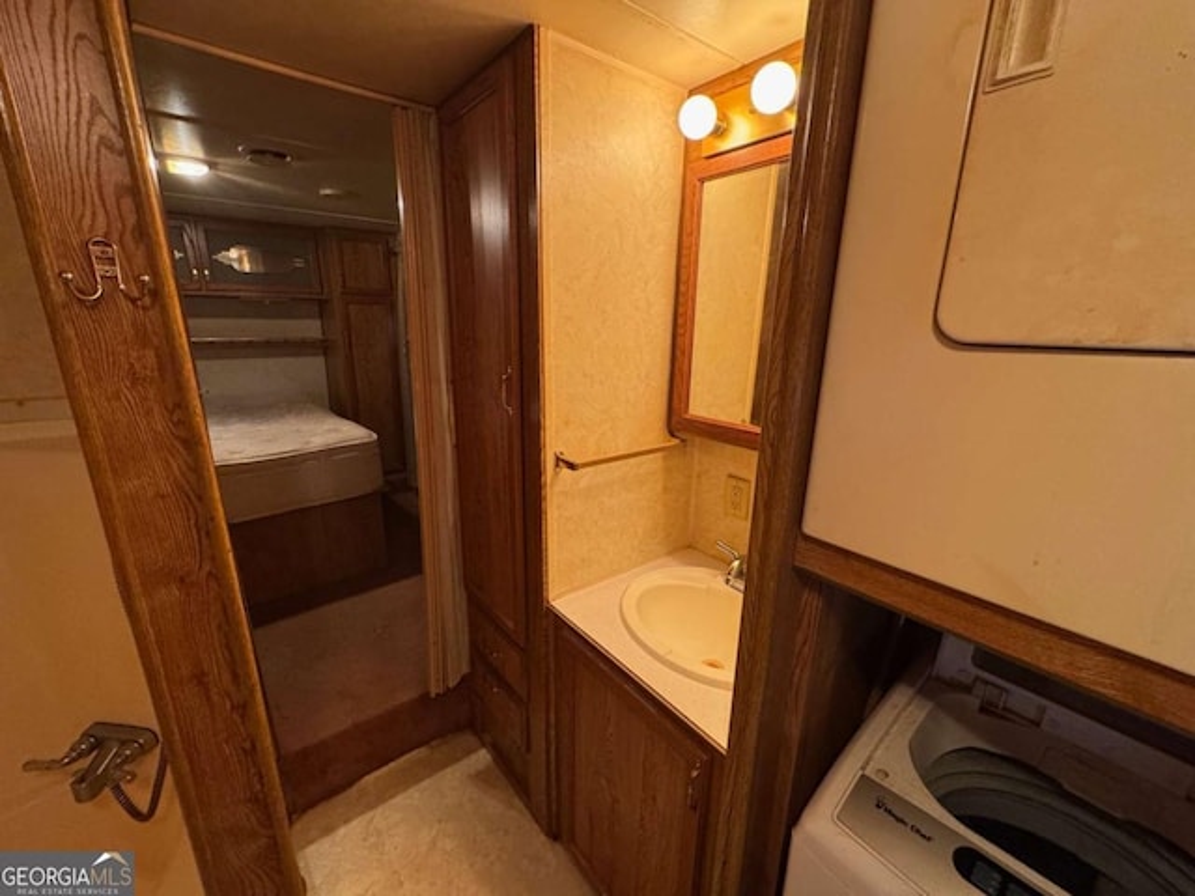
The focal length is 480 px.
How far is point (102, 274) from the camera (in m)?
0.644
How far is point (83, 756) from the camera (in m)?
0.885
